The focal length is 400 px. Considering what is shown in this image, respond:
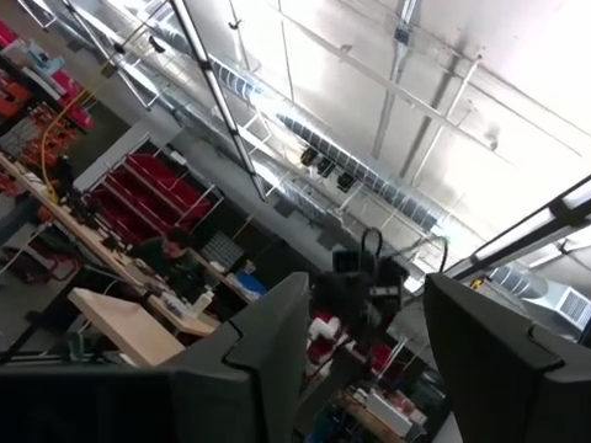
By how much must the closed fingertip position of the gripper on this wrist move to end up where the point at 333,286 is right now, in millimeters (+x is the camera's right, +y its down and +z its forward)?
(32, 69, 440)

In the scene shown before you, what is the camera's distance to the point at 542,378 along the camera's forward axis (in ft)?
0.175

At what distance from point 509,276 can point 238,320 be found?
163.88 inches

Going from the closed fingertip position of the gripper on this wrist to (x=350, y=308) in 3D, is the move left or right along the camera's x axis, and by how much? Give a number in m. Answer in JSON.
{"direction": "right", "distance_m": 0.058}

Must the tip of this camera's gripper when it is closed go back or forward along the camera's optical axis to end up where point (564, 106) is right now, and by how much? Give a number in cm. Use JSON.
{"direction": "forward", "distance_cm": 215.5}

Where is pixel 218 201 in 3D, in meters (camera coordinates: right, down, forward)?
(-0.967, -0.259, 5.240)

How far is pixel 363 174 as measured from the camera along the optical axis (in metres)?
4.244

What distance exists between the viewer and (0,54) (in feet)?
9.329

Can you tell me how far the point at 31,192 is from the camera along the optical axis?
2.569 metres

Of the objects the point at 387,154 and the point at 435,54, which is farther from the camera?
the point at 387,154

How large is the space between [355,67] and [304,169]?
6.438ft

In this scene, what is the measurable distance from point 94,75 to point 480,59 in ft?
15.720

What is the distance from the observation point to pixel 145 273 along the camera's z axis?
2.426 meters

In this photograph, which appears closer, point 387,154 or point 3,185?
point 3,185

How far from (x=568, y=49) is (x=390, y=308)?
2.218m

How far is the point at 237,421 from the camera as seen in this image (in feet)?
0.175

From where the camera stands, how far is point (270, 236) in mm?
5173

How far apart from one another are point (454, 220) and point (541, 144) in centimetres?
142.0

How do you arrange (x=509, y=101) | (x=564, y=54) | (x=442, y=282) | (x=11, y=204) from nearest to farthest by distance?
(x=442, y=282)
(x=564, y=54)
(x=509, y=101)
(x=11, y=204)

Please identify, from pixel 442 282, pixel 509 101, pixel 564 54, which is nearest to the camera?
pixel 442 282

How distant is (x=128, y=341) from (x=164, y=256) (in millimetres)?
2523

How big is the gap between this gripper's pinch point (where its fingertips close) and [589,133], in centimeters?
284.7

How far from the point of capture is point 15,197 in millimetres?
3420

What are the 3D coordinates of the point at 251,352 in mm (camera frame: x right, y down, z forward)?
(-7, 21, 65)

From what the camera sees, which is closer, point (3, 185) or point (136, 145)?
point (3, 185)

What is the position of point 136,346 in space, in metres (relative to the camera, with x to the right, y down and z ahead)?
(-0.206, 0.163, 0.539)

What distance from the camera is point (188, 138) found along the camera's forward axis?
550.0cm
